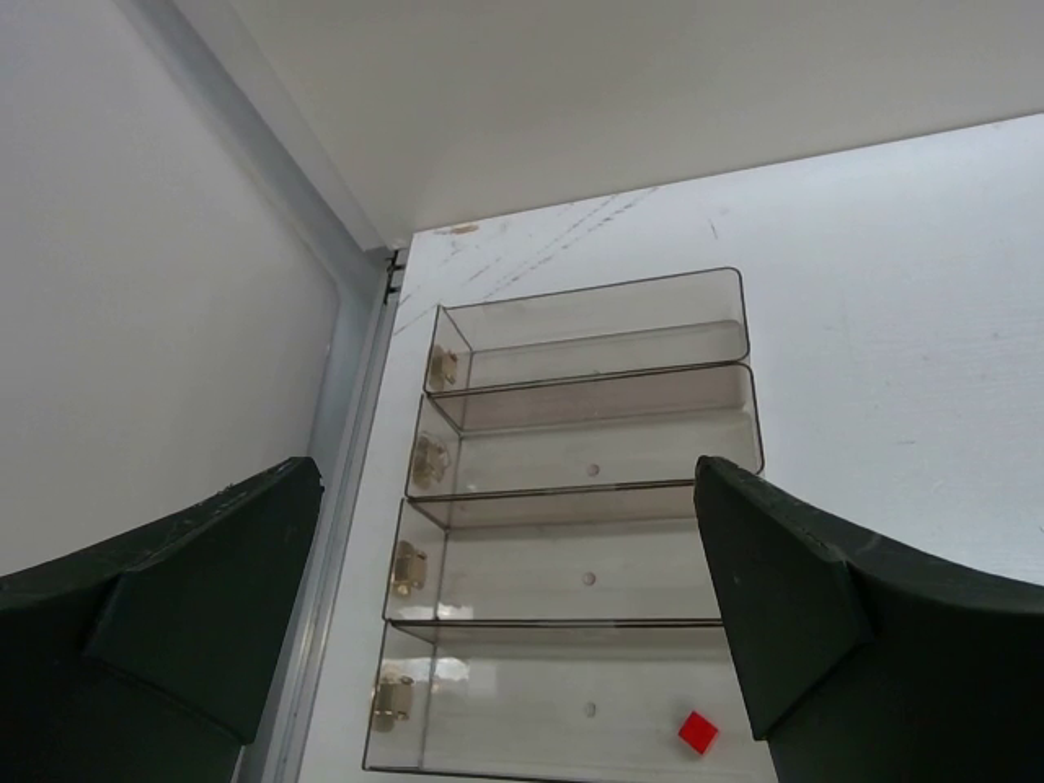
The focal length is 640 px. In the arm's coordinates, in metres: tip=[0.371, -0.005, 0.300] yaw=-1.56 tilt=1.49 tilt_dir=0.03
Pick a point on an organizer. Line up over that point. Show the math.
Organizer: pixel (501, 702)
Spot straight below the gripper: (665, 688)
Gap right in the image ≈ -0.103 m
Gap up in the image ≈ -0.002 m
Image right, in the arm's axes = (cos(yaw), sin(yaw)) = (cos(-1.56), sin(-1.56)) = (0.011, -1.000)
Image up, in the arm's axes = (-sin(yaw), cos(yaw)) = (1.000, 0.011)
Move = gap right * image right + gap up * image up = -0.103 * (0.011, -1.000) + (-0.002) * (1.000, 0.011) = (-0.003, 0.103) m
Goal = tip + move = (0.371, -0.005) + (-0.003, 0.103) = (0.368, 0.098) m
Length of the move = sqrt((-0.003)^2 + 0.103^2) = 0.103 m
Lined up before moving (within 0.02 m)? 0.103 >= 0.02, so no
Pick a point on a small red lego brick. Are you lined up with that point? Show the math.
Small red lego brick: pixel (697, 729)
Spot straight below the gripper: (665, 688)
Gap right in the image ≈ 0.016 m
Gap up in the image ≈ -0.025 m
Image right, in the arm's axes = (cos(yaw), sin(yaw)) = (cos(-1.56), sin(-1.56)) = (0.011, -1.000)
Image up, in the arm's axes = (-sin(yaw), cos(yaw)) = (1.000, 0.011)
Move = gap right * image right + gap up * image up = 0.016 * (0.011, -1.000) + (-0.025) * (1.000, 0.011) = (-0.025, -0.016) m
Goal = tip + move = (0.371, -0.005) + (-0.025, -0.016) = (0.346, -0.021) m
Length of the move = sqrt((-0.025)^2 + (-0.016)^2) = 0.030 m
Lined up (within 0.02 m)? 0.030 >= 0.02, so no
